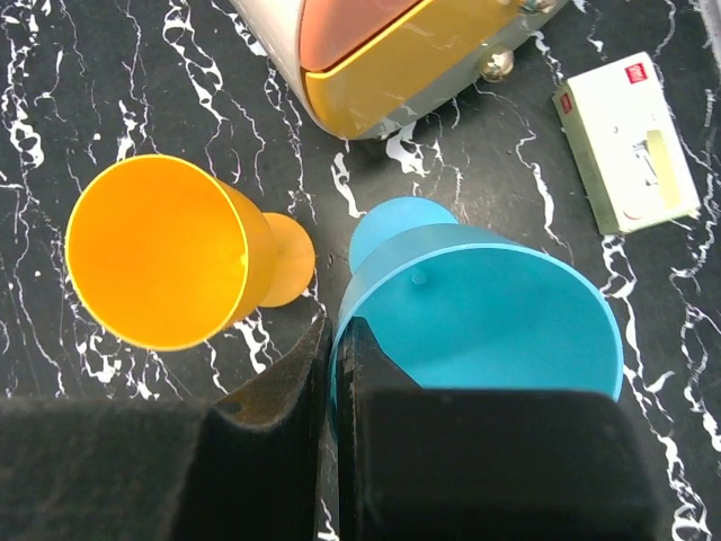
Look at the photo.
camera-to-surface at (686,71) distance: 32.1 centimetres
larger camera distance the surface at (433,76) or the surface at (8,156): the surface at (8,156)
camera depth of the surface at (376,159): 34.3 centimetres
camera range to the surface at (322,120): 21.3 centimetres
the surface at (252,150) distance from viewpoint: 35.1 centimetres
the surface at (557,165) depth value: 33.1 centimetres
